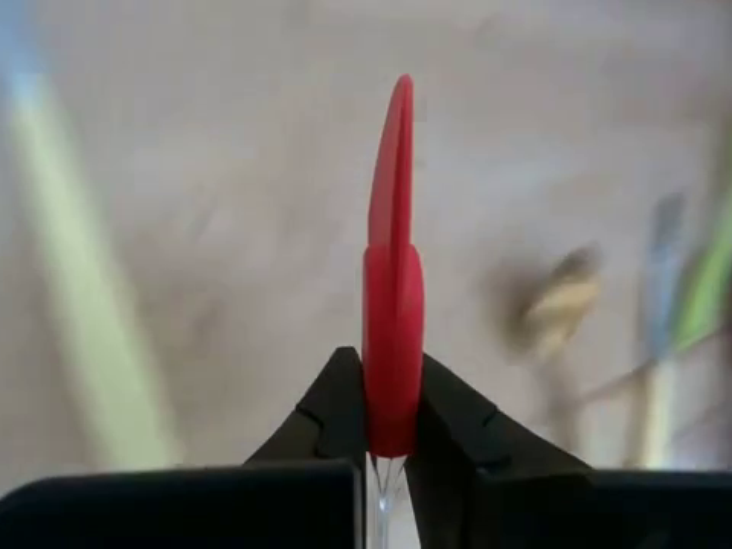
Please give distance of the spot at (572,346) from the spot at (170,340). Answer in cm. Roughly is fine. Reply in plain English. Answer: It comes to 22 cm.
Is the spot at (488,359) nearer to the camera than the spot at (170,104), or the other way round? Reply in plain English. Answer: Closer: the spot at (170,104)
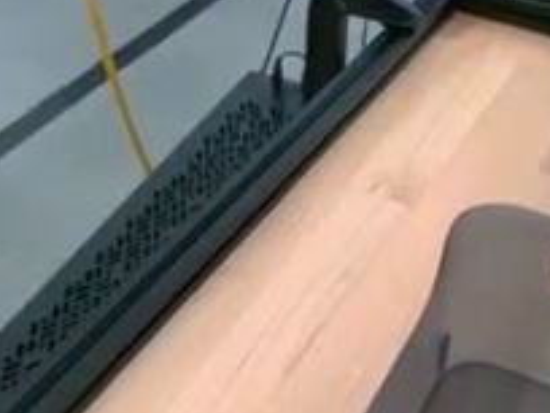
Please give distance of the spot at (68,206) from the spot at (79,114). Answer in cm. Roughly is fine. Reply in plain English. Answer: It comes to 34 cm.
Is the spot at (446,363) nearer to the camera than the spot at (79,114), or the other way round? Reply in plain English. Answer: Closer: the spot at (446,363)
